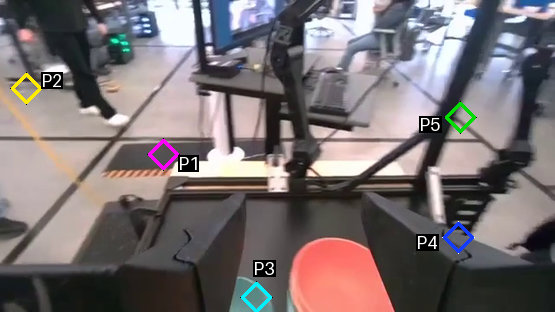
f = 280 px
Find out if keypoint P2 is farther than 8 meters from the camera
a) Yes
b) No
b

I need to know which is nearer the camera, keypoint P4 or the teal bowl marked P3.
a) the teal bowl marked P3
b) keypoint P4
b

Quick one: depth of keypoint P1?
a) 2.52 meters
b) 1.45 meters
a

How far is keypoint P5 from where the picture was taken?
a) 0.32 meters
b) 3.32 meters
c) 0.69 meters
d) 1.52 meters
b

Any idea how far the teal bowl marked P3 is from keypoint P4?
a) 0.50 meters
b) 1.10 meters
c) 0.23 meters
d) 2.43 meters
a

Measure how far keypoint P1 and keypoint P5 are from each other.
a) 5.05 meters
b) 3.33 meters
b

